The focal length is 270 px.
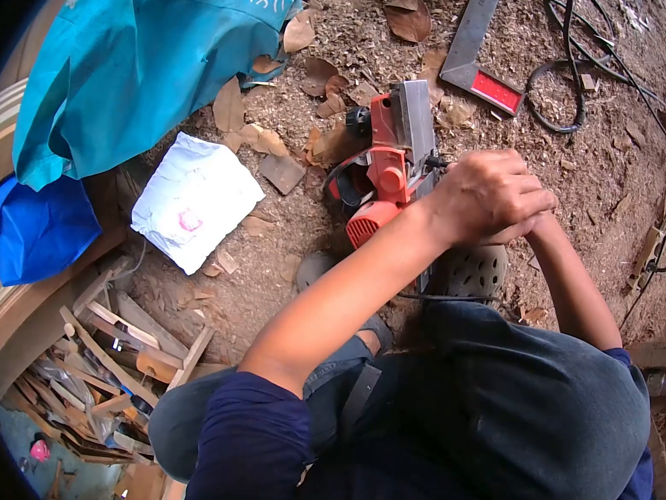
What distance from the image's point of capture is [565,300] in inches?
9.25

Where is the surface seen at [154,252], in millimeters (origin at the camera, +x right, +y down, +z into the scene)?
(-522, 4, 639)

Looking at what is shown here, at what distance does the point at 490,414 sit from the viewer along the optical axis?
5.43 inches

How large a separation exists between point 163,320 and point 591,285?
1.149 meters

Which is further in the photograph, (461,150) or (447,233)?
(461,150)

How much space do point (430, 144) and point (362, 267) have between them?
18.1cm

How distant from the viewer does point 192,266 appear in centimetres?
50.5

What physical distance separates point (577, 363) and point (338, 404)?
0.322 metres

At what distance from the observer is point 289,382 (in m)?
0.254

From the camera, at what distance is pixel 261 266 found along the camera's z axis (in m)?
0.537

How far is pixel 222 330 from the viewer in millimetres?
702

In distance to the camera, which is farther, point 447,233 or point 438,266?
point 438,266

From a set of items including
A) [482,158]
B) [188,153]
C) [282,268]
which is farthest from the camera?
[282,268]

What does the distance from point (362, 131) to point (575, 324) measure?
1.241ft

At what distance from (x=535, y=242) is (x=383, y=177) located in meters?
0.201

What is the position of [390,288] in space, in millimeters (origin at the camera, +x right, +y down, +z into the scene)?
(57, 38, 260)

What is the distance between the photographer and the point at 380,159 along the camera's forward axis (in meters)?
0.278

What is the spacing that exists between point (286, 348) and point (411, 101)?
0.284 metres

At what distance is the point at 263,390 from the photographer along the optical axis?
0.215 metres

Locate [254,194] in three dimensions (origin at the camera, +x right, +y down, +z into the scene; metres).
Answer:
(-0.137, -0.095, 0.440)

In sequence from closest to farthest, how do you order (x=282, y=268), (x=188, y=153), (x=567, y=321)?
(x=567, y=321)
(x=188, y=153)
(x=282, y=268)

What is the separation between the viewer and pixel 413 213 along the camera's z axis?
0.835 feet

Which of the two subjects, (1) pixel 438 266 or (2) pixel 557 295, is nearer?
(2) pixel 557 295
